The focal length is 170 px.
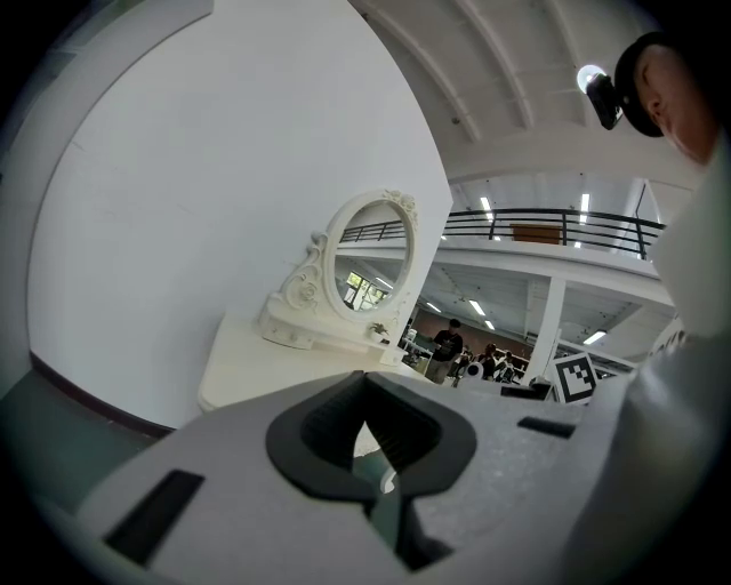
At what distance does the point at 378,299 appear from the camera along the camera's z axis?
935 millimetres

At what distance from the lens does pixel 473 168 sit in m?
3.242

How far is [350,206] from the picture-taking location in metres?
0.678

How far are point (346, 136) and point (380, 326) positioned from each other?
35.73 inches

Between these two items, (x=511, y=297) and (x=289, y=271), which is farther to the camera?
(x=511, y=297)

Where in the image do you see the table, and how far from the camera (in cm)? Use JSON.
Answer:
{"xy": [263, 360], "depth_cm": 36.9}

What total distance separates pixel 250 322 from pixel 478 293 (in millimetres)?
4777

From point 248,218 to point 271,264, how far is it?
181mm

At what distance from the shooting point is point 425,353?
5.305 meters

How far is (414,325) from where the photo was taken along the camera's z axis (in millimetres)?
6224

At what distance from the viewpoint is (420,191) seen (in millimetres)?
964

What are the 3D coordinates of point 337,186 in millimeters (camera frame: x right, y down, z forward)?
(-114, -428, 662)

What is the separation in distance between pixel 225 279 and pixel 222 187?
1.021 feet

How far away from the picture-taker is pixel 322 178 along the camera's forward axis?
0.618 m

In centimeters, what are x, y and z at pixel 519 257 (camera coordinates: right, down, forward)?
(232.7, -44.9, 204.6)

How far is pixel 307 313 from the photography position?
662 millimetres

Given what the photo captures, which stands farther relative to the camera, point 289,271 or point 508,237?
point 508,237

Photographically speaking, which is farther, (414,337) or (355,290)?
(414,337)
